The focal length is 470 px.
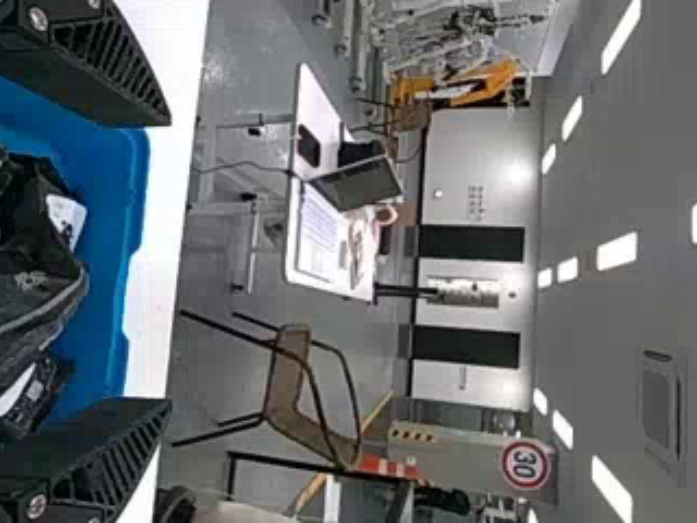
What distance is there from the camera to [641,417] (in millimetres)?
4020

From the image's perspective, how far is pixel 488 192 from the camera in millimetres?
8337

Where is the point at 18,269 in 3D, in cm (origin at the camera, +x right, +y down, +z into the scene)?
(-24.1, 0.6, 34.1)

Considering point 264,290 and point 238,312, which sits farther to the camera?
point 264,290

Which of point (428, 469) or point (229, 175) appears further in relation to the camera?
point (428, 469)

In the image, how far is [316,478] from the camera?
4060 millimetres

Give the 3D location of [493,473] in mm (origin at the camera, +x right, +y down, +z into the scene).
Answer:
(2276, 3347, 7440)

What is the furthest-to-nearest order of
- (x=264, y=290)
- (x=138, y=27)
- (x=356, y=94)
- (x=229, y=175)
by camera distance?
1. (x=356, y=94)
2. (x=264, y=290)
3. (x=229, y=175)
4. (x=138, y=27)

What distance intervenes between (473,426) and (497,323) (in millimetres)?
2072

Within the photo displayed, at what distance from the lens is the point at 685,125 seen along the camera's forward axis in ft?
12.06

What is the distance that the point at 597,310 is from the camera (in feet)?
18.27

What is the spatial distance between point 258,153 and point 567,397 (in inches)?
237.66

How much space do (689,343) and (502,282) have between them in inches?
208.65

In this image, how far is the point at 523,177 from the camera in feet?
26.77

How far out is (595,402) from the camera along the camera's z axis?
5448mm

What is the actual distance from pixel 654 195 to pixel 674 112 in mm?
708

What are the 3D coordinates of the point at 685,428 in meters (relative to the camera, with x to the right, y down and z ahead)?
(2.410, 1.196, 3.382)

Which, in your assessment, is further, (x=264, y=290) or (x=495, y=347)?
(x=495, y=347)

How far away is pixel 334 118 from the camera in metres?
1.57

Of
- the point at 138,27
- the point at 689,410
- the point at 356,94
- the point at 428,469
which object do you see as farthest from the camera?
the point at 428,469

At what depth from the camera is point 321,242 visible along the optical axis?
142.6 centimetres

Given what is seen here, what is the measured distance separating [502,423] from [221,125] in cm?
908.1

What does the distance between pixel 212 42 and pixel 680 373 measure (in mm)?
3808
